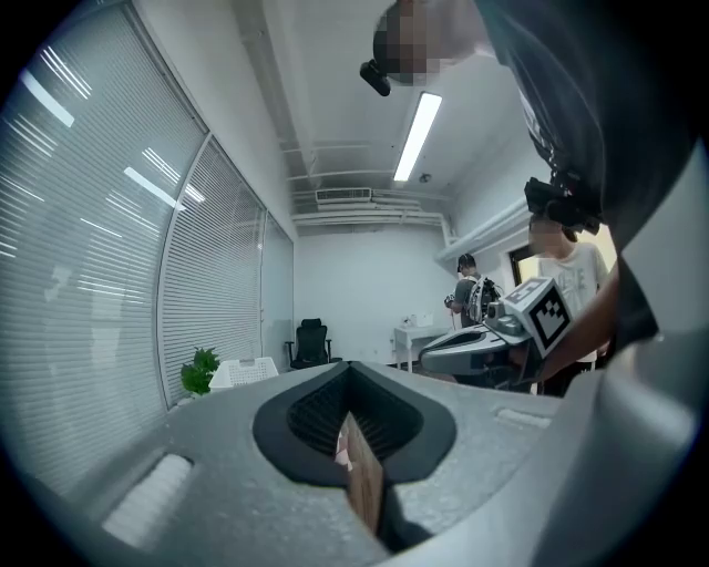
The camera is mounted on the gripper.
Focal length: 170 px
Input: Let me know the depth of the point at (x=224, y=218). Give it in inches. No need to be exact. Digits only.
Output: 43
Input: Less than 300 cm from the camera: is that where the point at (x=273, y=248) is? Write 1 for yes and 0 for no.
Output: 1
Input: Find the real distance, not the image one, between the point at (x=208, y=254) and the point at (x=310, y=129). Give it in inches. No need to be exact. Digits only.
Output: 80
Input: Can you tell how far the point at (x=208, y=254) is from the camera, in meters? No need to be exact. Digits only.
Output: 0.93
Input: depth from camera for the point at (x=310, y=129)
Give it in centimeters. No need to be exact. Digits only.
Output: 171
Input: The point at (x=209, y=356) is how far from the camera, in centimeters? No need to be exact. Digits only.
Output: 65
